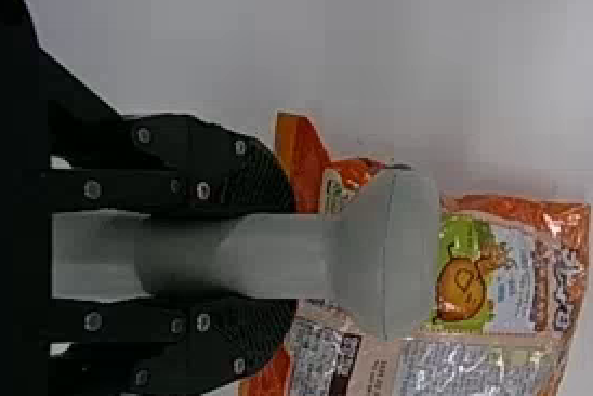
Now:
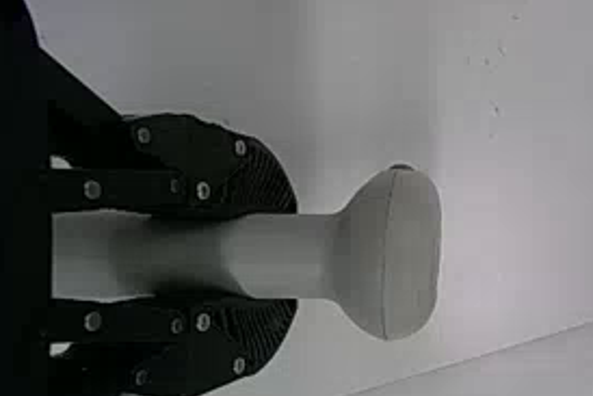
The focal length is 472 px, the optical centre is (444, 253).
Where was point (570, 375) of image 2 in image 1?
out of view
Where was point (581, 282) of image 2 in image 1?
out of view
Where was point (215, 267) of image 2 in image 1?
moved
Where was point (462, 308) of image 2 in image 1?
out of view
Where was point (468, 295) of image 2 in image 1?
out of view
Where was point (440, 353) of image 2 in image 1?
out of view
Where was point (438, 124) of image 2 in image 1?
out of view
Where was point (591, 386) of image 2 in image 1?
out of view
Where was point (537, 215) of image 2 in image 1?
out of view
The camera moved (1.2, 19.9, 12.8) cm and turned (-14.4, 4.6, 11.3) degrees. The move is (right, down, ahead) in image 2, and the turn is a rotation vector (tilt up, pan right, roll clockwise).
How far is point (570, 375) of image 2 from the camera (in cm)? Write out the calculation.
Match in image 1: out of view, so can't triangulate
Estimated depth ≈ 49.3 cm
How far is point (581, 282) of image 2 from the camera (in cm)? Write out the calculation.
Match in image 1: out of view, so can't triangulate
Estimated depth ≈ 39.6 cm
